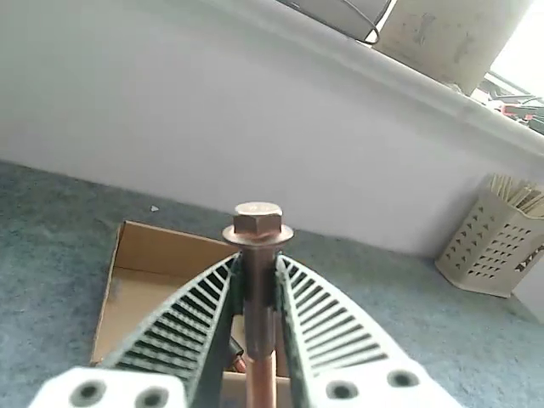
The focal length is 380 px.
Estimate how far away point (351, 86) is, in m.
0.48
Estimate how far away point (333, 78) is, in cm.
46.5
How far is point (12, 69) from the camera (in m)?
0.39
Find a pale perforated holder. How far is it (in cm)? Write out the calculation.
Position in the image: (501, 248)
Endpoints: (467, 289), (520, 210)
Apparent size = sqrt((520 - 467)**2 + (289 - 210)**2) = 95 px
Actual size ~ 15.5 cm
Depth = focal length * actual size / apparent size = 380 * 15.5 / 95 = 62.0 cm
